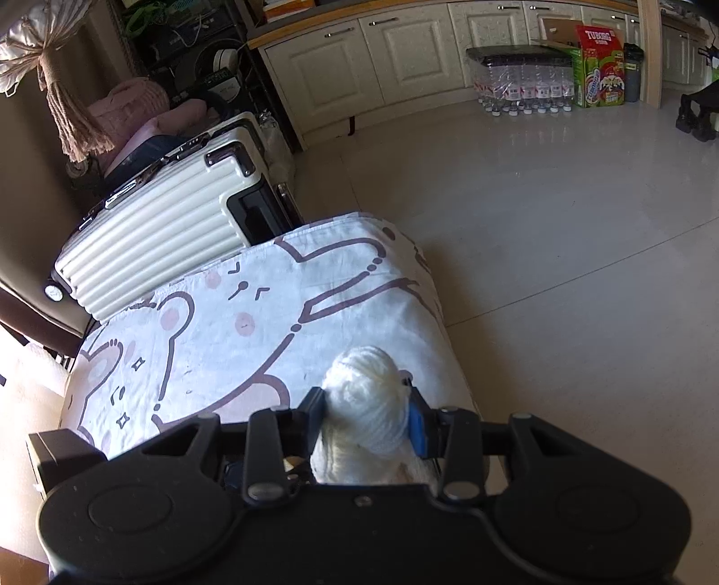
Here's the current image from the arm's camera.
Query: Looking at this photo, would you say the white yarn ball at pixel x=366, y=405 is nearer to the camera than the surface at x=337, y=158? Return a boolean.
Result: True
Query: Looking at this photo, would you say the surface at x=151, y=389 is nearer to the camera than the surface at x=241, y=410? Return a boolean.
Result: False
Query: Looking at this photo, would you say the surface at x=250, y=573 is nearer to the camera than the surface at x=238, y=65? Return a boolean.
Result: True
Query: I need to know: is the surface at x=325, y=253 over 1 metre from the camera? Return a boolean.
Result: False
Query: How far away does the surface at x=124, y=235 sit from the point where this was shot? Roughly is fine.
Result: About 0.45 metres.
